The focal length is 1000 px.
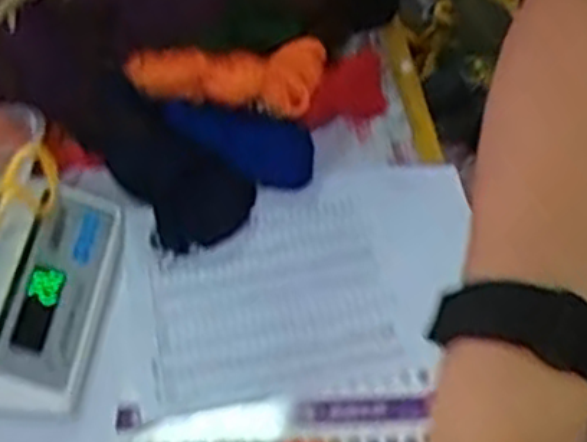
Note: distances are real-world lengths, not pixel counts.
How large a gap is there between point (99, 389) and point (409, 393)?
23.5 centimetres

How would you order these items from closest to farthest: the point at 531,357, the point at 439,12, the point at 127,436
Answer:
the point at 531,357
the point at 127,436
the point at 439,12

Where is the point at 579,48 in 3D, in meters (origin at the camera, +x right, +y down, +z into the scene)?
(0.113, -0.068, 0.391)

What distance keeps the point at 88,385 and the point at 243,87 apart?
0.989 feet

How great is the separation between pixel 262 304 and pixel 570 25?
477mm

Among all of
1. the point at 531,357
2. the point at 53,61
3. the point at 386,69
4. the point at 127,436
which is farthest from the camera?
the point at 386,69

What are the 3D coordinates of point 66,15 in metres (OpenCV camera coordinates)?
(-0.200, -0.182, 0.877)

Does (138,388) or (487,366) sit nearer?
(487,366)

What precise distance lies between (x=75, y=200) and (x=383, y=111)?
306mm

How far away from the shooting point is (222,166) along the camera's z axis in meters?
0.895

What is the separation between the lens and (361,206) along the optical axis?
86.3cm

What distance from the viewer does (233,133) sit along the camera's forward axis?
897 millimetres

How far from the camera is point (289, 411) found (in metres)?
0.744

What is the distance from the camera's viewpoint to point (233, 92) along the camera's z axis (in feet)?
2.943

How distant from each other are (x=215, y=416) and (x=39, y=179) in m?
0.258

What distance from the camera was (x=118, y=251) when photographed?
0.848m

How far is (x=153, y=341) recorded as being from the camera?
80.4 centimetres

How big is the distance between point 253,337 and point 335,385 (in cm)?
8.5

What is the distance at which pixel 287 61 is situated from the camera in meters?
0.906

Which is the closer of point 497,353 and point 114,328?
point 497,353

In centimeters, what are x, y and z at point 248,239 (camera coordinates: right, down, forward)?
(-3.9, 1.6, 86.4)

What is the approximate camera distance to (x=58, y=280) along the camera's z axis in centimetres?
81.4

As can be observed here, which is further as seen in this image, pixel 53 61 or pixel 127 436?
pixel 53 61
